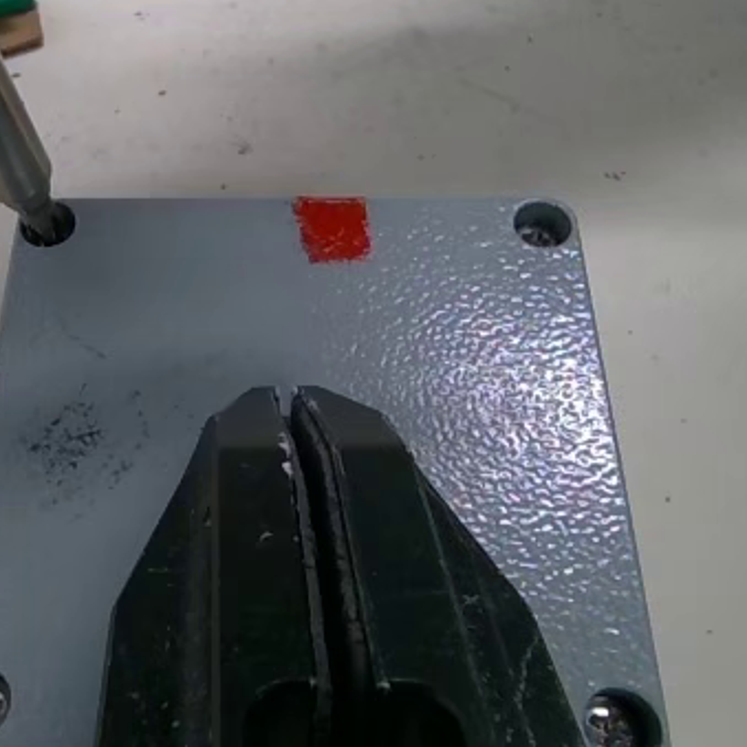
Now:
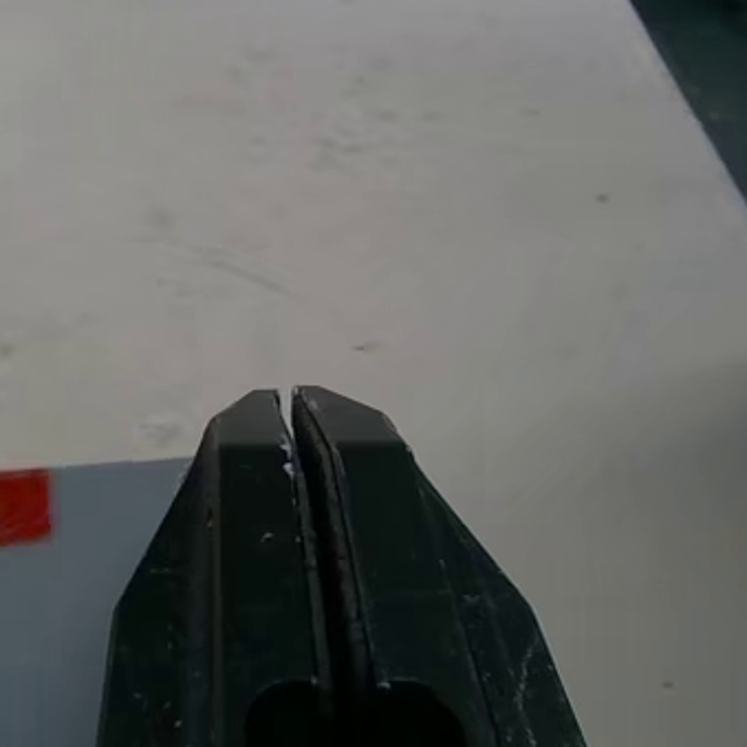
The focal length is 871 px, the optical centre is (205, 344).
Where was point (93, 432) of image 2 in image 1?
hidden
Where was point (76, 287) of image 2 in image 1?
[318, 92]
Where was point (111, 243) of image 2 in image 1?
[354, 53]
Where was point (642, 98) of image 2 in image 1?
out of view
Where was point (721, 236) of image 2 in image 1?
out of view
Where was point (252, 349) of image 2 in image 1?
[496, 165]
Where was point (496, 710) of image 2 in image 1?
on the gripper
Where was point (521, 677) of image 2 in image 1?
on the gripper
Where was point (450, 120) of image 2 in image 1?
out of view
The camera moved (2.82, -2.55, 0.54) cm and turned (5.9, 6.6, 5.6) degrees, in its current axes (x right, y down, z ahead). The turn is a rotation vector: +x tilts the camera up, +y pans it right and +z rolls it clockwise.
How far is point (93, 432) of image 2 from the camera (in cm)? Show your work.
In image 1: hidden, so can't triangulate
Depth by eye ≈ 18.5 cm
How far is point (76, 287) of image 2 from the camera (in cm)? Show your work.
In image 1: (318, 92)
Lens distortion: small
Without the rotation = (318, 92) rotated by (-5.9, -6.6, -5.6) degrees = (196, 183)
Parallax in x = 196 - 76 = 120 px
Pixels from centre = 196 - 205 = -9 px
Depth = (focal length * move right - pixels from centre * move ahead) / parallax = (871 * 2.82 - (-9) * 0.54) / 120 = (2456.22 - (-4.86)) / 120 = 2461.08 / 120 = 20.5 cm
